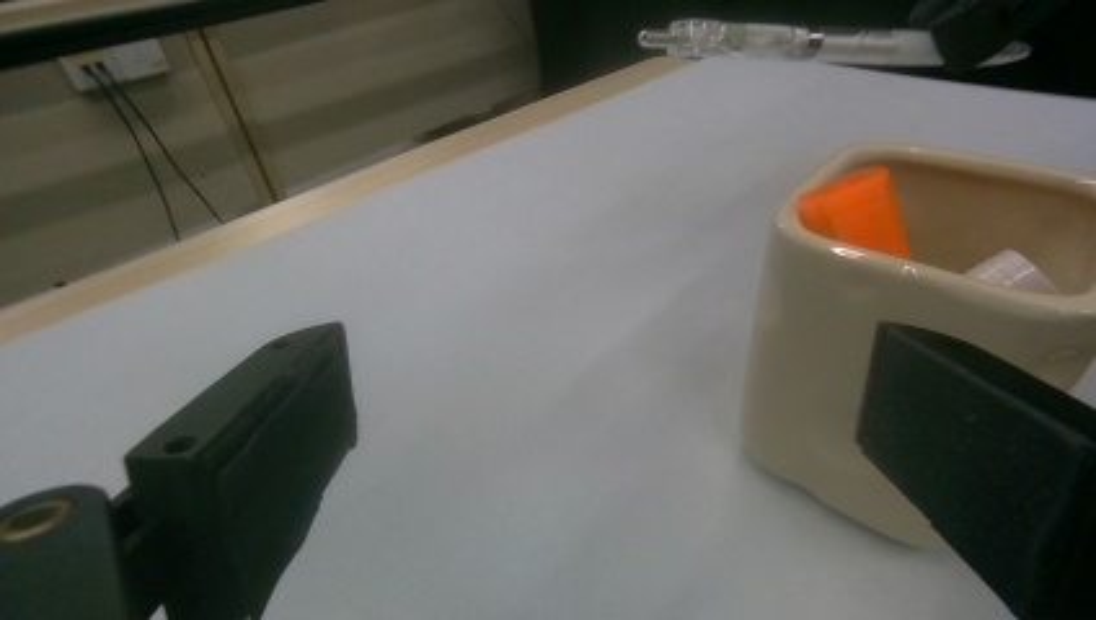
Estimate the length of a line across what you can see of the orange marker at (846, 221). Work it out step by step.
Actual size ≈ 2.3 cm
Opposite edges: (813, 230), (898, 209)
Size in pixels = sqrt((898 - 813)^2 + (230 - 209)^2) = 88 px
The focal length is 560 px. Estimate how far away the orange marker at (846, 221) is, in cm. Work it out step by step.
Depth = focal length * actual size / size in pixels = 560 * 2.3 / 88 = 14.6 cm
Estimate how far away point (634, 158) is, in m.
0.452
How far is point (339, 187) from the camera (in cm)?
50.7
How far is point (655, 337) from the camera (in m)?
0.287
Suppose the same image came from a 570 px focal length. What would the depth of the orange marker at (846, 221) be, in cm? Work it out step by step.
Depth = focal length * actual size / size in pixels = 570 * 2.3 / 88 = 14.9 cm
